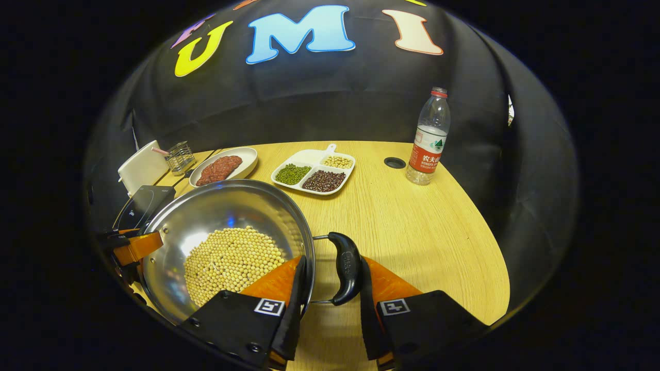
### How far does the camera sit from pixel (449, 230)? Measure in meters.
Roughly 0.217 m.

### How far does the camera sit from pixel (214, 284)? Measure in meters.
Roughly 0.144 m.

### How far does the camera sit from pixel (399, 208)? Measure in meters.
Roughly 0.271 m.

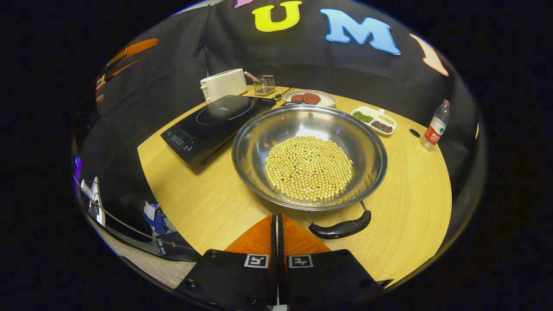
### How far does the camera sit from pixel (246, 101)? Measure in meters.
Roughly 0.431 m.

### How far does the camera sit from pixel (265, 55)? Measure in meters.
Roughly 0.599 m.

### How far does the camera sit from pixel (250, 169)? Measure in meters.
Roughly 0.229 m.

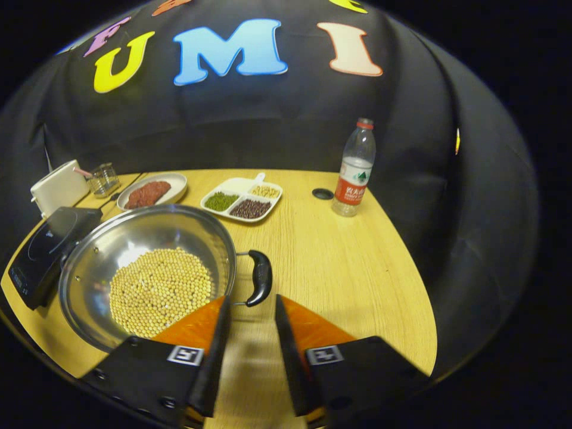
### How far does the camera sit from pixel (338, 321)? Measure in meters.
Roughly 0.211 m.

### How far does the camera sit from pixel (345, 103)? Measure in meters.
Roughly 0.473 m.

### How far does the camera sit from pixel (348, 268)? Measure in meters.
Roughly 0.292 m.

